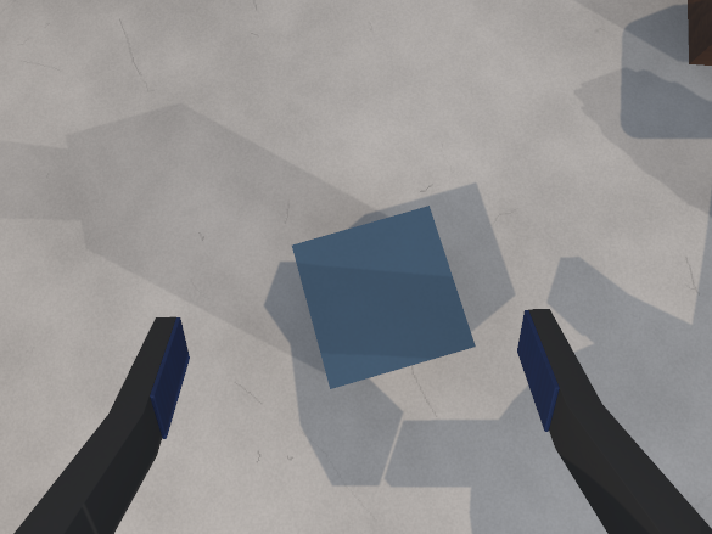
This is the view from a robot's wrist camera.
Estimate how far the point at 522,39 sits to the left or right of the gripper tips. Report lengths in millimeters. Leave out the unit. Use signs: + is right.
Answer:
+59
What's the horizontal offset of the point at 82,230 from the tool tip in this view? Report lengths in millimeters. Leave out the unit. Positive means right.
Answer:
-86
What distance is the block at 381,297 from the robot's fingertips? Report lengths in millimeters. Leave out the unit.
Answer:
12
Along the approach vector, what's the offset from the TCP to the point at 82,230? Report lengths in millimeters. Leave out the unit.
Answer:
55
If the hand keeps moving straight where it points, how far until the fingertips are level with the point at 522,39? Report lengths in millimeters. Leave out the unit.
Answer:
95
